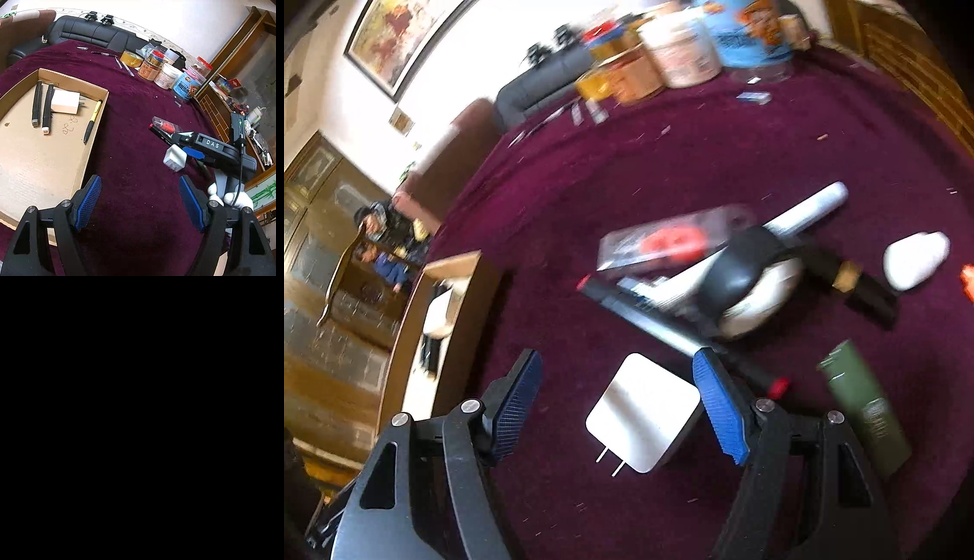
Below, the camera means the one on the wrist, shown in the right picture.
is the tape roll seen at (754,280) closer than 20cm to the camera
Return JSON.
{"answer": true}
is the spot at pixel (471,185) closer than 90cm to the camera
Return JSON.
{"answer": true}
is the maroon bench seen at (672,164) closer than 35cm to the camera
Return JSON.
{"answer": true}
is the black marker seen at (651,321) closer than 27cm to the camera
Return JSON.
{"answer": true}
